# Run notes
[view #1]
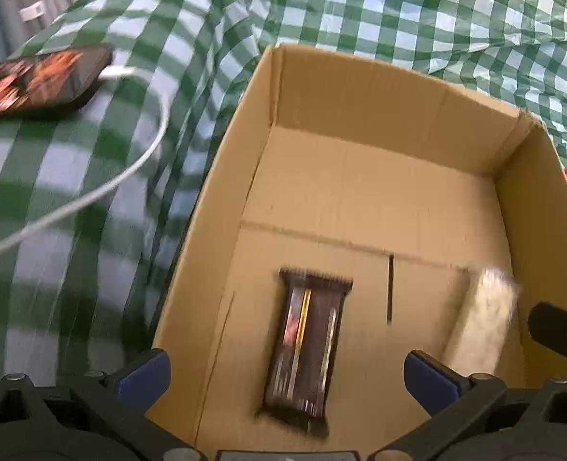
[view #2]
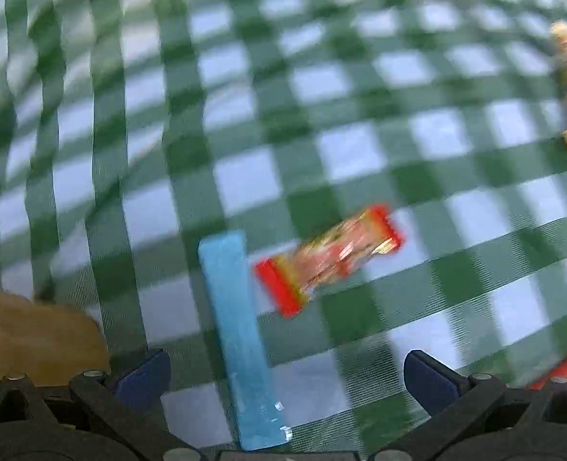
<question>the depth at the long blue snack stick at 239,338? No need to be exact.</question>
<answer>Roughly 158 millimeters.</answer>
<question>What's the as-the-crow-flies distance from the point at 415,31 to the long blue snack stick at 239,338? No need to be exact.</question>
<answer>Around 236 millimeters.</answer>
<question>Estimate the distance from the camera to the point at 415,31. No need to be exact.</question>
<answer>It's roughly 221 millimeters from the lens.</answer>
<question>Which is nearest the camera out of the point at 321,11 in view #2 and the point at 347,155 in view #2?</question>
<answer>The nearer one is the point at 347,155 in view #2.</answer>
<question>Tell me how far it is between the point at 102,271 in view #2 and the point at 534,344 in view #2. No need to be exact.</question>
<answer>That's roughly 232 millimeters.</answer>
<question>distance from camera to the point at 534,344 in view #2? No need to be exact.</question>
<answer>The camera is 143 millimeters from the point at 534,344 in view #2.</answer>
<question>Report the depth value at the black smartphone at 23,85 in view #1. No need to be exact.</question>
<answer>It's 193 millimeters away.</answer>
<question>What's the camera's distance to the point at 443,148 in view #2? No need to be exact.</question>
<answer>It's roughly 186 millimeters from the lens.</answer>
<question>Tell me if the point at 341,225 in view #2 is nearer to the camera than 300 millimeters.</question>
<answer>yep</answer>
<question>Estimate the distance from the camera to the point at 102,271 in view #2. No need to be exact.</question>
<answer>Somewhere near 179 millimeters.</answer>
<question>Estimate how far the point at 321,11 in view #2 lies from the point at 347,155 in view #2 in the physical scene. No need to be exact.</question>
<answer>About 133 millimeters apart.</answer>
